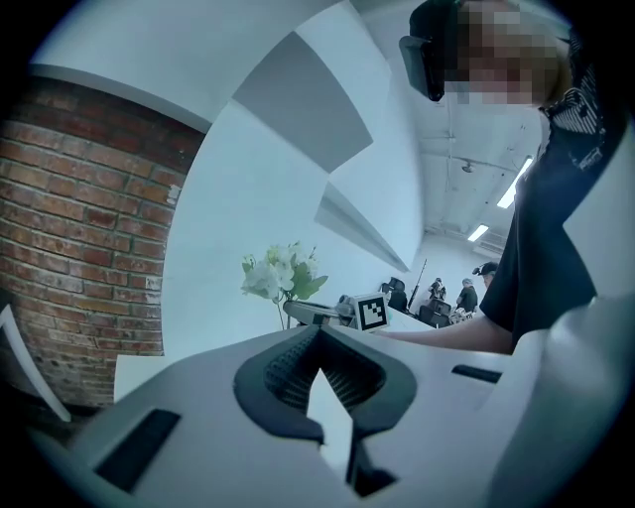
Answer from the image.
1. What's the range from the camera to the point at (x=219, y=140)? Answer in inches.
10.2 inches
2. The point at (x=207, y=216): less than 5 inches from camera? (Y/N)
N
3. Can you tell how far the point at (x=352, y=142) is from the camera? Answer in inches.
16.5 inches
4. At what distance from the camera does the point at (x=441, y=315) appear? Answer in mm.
1530 millimetres
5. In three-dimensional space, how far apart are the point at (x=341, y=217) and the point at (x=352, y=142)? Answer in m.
0.581 metres
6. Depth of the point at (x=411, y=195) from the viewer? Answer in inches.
68.3 inches
